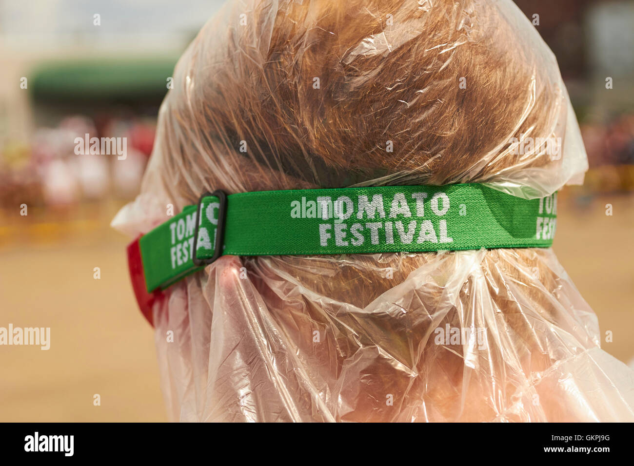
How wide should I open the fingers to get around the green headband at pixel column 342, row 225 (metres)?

roughly 0.026 metres

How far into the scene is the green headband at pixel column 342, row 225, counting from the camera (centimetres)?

roughly 37.1 centimetres

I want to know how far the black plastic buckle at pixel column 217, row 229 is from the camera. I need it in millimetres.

roughly 390 millimetres

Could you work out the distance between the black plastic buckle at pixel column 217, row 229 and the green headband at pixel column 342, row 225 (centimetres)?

roughly 5.5 centimetres

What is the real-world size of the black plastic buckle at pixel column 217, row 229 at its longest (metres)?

roughly 0.032 metres

